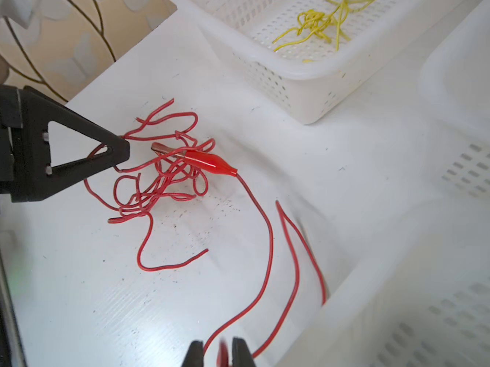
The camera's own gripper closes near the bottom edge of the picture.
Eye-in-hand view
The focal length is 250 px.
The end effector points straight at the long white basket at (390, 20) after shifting 13.1cm right and 12.5cm up.
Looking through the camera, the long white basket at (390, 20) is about 18.3cm away.
